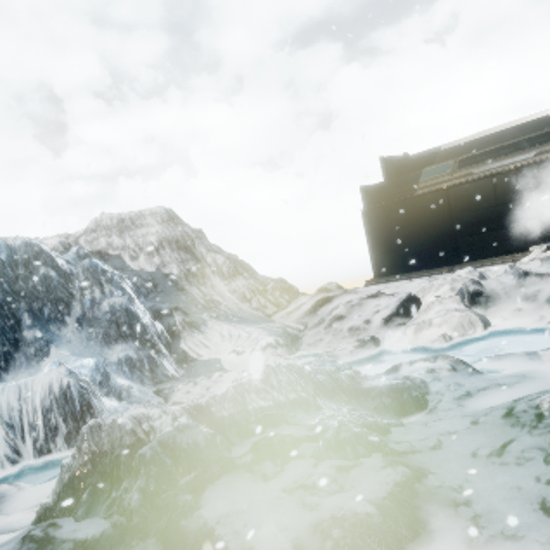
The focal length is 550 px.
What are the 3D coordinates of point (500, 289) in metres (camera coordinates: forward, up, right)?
(13.58, -0.43, 5.55)

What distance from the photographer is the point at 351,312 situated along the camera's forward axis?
15518 mm

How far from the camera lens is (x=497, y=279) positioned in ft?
46.0

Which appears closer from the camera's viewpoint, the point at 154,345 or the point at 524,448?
the point at 524,448

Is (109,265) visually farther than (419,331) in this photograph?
Yes

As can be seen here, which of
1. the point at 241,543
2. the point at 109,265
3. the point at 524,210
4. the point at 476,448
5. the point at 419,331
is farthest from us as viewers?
the point at 109,265

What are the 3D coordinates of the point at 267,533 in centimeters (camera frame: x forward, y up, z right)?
(453, -223, -7)

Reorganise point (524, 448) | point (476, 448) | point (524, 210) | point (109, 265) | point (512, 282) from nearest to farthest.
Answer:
point (524, 448)
point (476, 448)
point (512, 282)
point (524, 210)
point (109, 265)

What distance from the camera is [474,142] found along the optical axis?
2113cm

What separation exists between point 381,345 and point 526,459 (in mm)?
8149

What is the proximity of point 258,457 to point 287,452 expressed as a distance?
0.33m

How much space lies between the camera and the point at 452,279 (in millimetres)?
14791

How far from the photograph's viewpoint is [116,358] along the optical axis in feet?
46.1

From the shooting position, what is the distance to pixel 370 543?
13.7 feet

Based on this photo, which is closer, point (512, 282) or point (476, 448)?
point (476, 448)

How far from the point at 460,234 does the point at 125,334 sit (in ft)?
38.1

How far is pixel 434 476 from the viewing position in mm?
5151

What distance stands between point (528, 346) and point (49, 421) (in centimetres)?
952

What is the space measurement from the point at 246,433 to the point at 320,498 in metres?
1.75

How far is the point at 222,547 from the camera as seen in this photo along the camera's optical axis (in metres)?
4.46

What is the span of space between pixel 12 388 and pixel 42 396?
33.7 inches

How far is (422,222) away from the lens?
2004cm

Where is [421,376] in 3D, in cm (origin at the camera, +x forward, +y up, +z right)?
(872, -166, 234)
